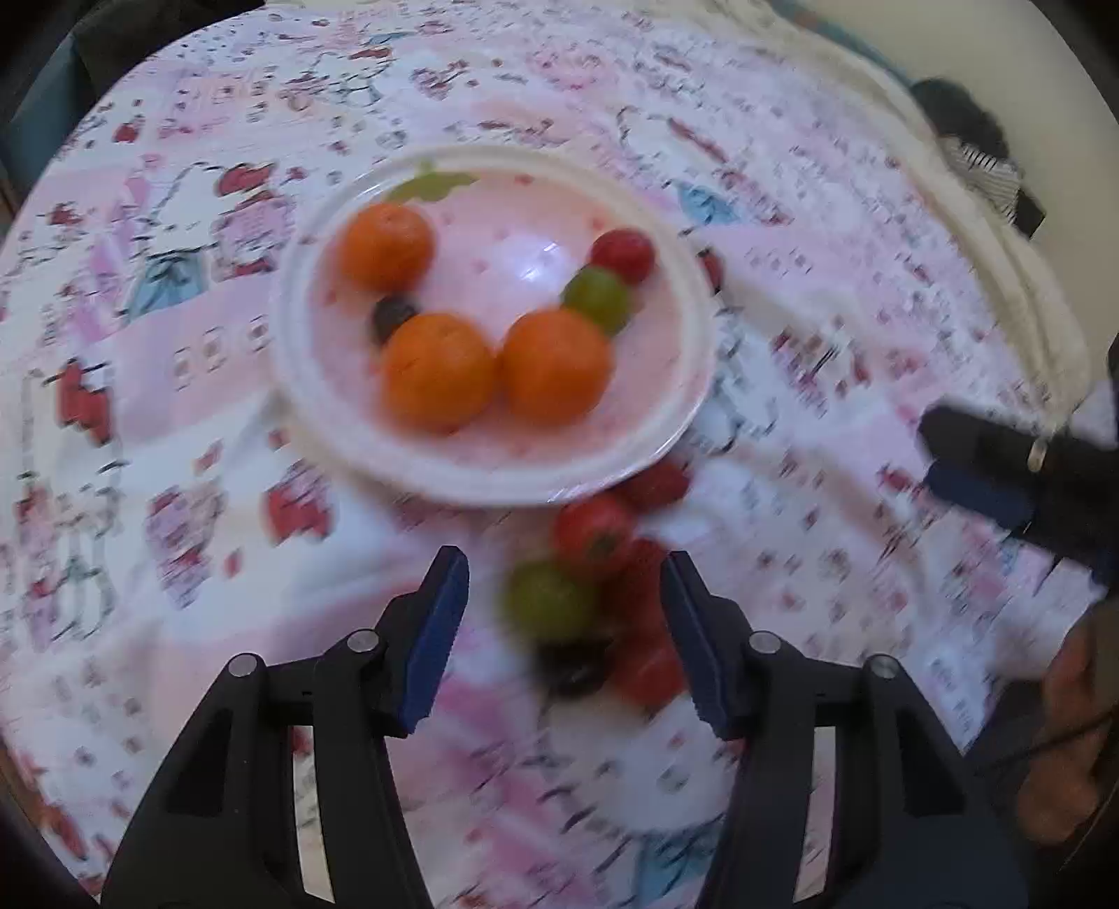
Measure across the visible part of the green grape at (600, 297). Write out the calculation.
True size ≈ 3.1 cm
Edge pixels: (572, 279), (630, 317)
Size in the image = √((630 - 572)² + (317 - 279)²) = 69 px
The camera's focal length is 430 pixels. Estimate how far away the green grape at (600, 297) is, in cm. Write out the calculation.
Distance = focal length × true size / size in the image = 430 × 3.1 / 69 = 19.3 cm
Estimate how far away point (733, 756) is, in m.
0.129
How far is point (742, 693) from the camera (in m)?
0.063
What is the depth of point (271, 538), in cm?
12.0
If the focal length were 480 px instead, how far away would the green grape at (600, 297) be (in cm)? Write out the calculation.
Distance = focal length × true size / size in the image = 480 × 3.1 / 69 = 21.6 cm
